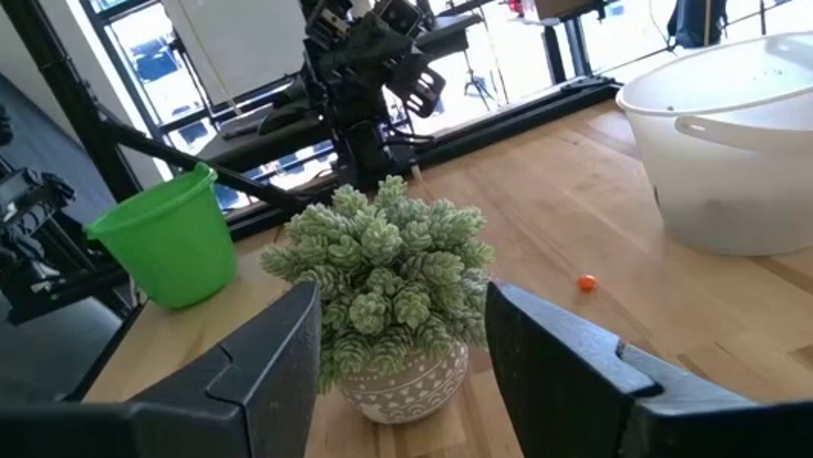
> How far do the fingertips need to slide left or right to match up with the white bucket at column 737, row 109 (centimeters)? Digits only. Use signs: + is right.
+20.9
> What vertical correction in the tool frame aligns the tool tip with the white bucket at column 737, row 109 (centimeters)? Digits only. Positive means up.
+1.3
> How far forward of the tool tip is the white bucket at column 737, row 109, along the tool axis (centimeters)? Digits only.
19.8
